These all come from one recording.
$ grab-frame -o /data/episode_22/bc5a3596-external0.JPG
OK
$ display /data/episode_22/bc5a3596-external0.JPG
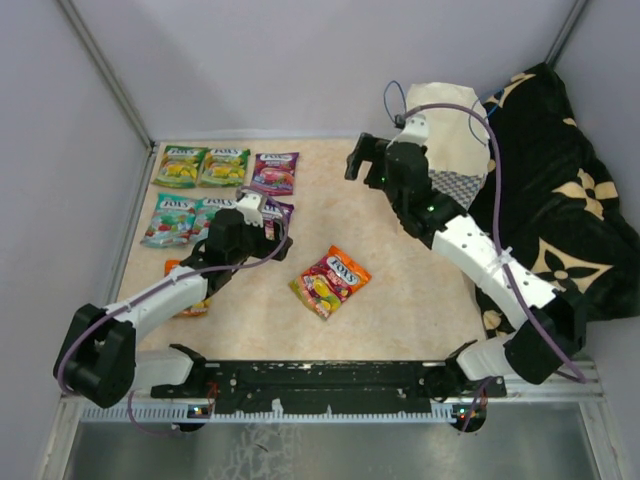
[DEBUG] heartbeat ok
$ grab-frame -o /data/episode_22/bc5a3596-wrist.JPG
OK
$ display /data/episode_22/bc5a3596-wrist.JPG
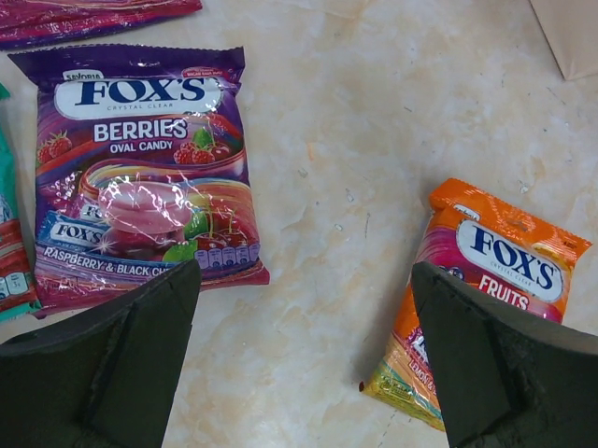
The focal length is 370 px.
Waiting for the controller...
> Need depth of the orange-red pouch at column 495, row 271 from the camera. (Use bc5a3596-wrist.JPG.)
~10.0 inches
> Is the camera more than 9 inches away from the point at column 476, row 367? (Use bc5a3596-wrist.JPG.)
No
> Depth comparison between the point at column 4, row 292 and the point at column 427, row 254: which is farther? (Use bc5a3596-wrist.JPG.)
The point at column 427, row 254
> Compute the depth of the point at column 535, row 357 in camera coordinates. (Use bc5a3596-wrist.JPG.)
~2.7 inches
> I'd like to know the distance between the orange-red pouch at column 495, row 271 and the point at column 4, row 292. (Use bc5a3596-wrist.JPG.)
~11.8 inches
